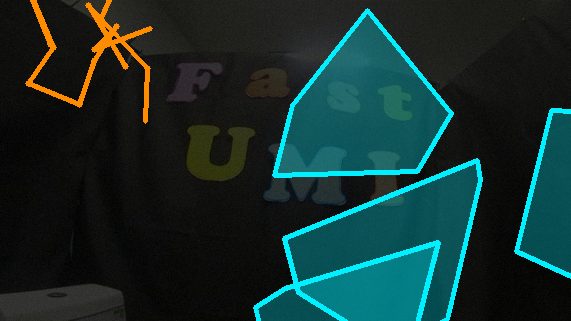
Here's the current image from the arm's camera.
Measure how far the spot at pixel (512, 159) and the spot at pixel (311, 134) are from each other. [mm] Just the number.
910
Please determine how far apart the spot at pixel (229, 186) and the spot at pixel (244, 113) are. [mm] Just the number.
447
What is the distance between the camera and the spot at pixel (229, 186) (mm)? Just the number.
1255
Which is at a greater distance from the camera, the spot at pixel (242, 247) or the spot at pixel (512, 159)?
spot at pixel (242, 247)
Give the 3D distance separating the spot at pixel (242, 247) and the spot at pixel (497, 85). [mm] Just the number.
1421
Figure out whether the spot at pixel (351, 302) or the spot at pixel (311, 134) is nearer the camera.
spot at pixel (351, 302)
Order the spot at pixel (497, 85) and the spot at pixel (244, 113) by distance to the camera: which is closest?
spot at pixel (497, 85)
